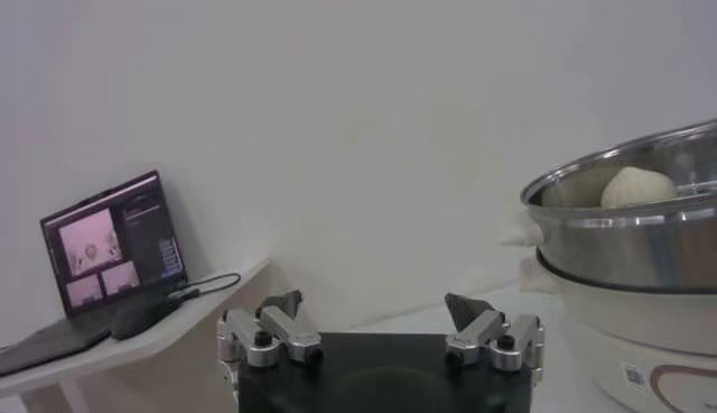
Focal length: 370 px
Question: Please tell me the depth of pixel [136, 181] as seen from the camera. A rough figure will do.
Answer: The depth is 80 centimetres.

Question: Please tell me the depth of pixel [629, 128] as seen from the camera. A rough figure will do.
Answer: The depth is 61 centimetres.

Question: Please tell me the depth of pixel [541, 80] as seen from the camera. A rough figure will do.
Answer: The depth is 63 centimetres.

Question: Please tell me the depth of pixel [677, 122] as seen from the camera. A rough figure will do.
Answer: The depth is 60 centimetres.

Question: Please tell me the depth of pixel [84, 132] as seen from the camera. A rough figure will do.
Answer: The depth is 82 centimetres.

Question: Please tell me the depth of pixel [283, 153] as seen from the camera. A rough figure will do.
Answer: The depth is 75 centimetres.

